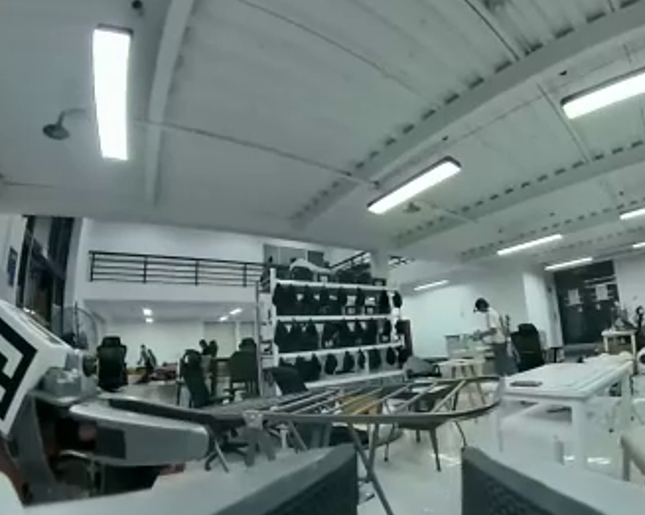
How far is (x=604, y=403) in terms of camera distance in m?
1.043

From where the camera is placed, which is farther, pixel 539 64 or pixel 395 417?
pixel 539 64

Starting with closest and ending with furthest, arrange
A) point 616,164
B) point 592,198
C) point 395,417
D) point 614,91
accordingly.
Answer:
point 395,417 < point 614,91 < point 616,164 < point 592,198

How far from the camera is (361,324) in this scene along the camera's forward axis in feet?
13.112

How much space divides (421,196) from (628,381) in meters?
3.230

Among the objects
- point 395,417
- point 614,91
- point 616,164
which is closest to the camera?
point 395,417

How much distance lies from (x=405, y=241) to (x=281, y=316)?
8.536 feet

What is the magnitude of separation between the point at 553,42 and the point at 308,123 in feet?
6.493

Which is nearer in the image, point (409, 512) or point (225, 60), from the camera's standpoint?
point (409, 512)

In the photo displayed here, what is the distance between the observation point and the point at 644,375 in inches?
102.14

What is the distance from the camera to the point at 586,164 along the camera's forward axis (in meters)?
2.581

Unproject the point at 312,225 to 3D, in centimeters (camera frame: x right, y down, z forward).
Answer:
(-15.1, -47.1, 455.2)

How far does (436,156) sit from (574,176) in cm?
179.2

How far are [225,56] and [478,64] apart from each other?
1712 mm

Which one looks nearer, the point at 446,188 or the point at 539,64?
the point at 539,64

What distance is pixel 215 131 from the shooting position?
8.645 feet

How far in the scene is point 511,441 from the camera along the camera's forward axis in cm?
200.6

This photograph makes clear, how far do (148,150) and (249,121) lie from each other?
880mm

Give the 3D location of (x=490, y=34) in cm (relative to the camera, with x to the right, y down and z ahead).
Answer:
(96.7, -150.6, 152.4)

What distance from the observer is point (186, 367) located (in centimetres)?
283.7

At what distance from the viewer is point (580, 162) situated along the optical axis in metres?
2.612

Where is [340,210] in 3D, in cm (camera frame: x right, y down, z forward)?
(23.7, -66.5, 422.0)

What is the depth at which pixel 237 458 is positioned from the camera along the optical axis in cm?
262.8
